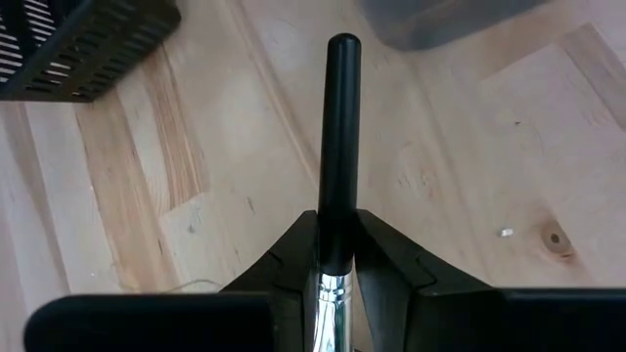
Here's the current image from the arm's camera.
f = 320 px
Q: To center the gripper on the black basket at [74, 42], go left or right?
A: left
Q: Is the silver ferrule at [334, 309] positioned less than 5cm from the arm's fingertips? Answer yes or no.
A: yes
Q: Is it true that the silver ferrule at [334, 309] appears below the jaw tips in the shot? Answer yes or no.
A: yes
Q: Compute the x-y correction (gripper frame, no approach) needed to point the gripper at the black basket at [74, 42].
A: left 129mm, up 63mm
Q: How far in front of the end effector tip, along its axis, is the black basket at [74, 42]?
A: approximately 74mm
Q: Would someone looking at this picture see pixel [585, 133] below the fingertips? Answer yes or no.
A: no
